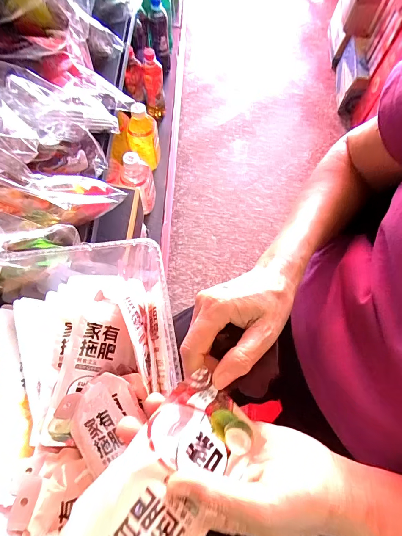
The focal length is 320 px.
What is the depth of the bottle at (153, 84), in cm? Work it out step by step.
Edges: (151, 48), (156, 120)
Actual size: about 22.6 cm
Size in the image = sqrt((156 - 151)^2 + (120 - 48)^2) = 72 px
Distance = focal length * actual size / size in the image = 320 * 22.6 / 72 = 100.4 cm
